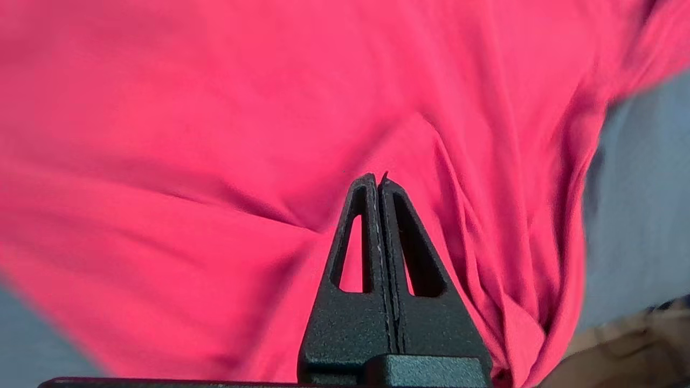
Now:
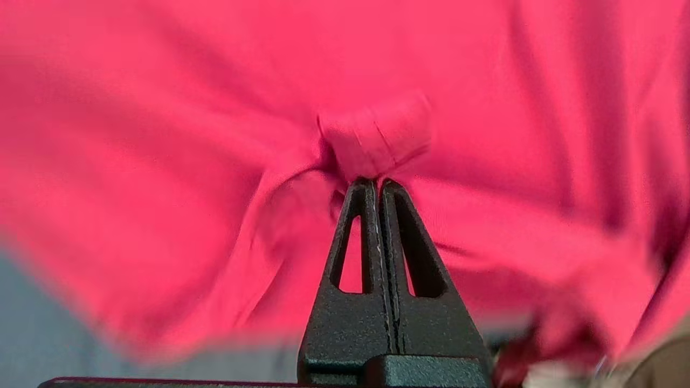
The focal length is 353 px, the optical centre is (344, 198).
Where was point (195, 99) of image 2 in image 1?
[243, 231]
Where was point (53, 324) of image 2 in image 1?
out of view
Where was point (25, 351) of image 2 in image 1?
out of view
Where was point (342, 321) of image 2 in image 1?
on the gripper
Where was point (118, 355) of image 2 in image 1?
out of view
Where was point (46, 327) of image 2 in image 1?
out of view
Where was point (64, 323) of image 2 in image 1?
out of view
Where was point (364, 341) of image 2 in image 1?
on the gripper
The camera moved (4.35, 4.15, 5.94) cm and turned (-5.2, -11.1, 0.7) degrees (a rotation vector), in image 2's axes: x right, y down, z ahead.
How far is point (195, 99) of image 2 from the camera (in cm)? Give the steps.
Same point in image 1: (243, 231)
Lens distortion: small
Corrected for the turn = (243, 231) rotated by (5.2, 11.1, -0.7) degrees = (314, 199)
Disparity in x = 314 - 195 = 119 px
Pixels from centre = 314 - 344 = -30 px
Depth = (focal length · move right - pixels from centre · move ahead) / disparity = (353 · 4.35 - (-30) · 5.94) / 119 = (1535.55 - (-178.2)) / 119 = 1713.75 / 119 = 14.4 cm
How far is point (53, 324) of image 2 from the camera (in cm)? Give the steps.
Same point in image 1: out of view, so can't triangulate
Depth by eye ≈ 16.8 cm
